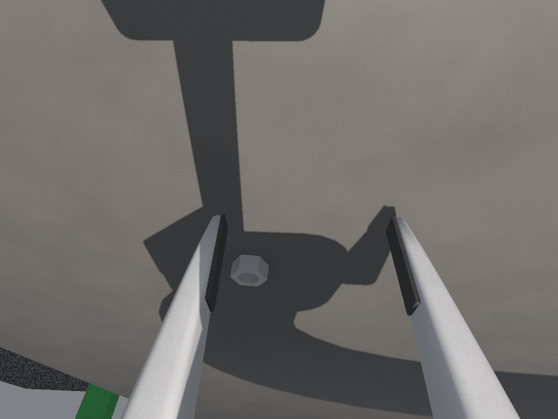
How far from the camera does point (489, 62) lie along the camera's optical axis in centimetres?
9.4

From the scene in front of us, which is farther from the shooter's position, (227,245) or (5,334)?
(5,334)

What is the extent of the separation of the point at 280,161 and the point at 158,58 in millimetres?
57

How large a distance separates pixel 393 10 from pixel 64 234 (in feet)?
0.64

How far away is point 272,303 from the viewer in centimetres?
23.4

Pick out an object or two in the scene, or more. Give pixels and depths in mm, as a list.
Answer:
- nut (249, 266): 180 mm

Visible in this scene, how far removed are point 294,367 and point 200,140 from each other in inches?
12.82

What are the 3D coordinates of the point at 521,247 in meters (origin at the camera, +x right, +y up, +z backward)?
(0.127, -0.020, -0.163)

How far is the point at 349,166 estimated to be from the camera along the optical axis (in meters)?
0.13

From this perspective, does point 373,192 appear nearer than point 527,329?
Yes

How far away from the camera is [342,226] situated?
15.9cm

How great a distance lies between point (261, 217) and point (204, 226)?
0.03 metres

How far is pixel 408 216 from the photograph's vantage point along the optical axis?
15.0 cm

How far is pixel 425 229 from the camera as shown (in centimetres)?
15.6

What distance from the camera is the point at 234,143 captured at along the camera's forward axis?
0.405 ft

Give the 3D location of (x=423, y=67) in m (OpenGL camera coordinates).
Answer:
(0.045, 0.044, -0.097)

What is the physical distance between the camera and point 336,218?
0.15 meters
